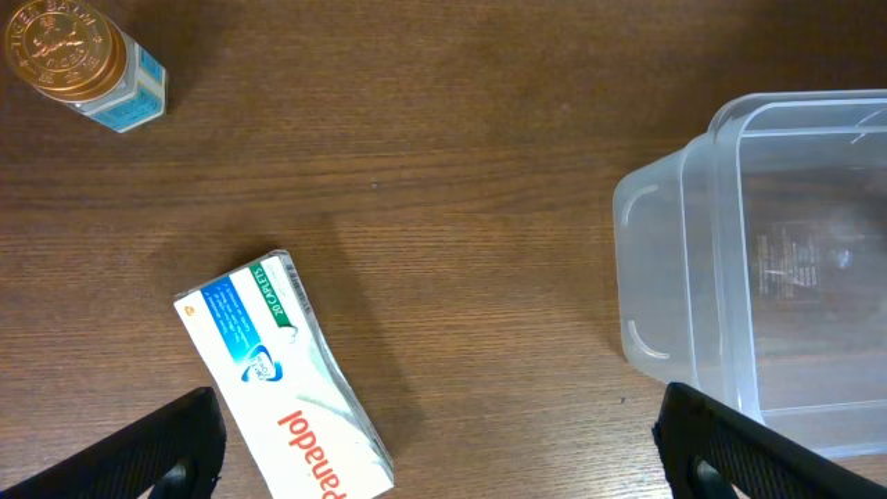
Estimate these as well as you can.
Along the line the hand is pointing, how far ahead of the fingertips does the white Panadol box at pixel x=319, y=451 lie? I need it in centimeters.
6.7 cm

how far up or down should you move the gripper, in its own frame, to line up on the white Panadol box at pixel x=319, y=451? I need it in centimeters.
Down by 9.4 cm

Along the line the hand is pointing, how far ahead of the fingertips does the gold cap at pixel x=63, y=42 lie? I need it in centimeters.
12.0 cm

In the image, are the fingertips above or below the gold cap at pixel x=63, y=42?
Below

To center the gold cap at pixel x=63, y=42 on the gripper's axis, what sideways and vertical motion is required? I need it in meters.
Left by 0.148 m, up by 0.069 m

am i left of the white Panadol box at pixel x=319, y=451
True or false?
False

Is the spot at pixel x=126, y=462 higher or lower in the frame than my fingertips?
Lower

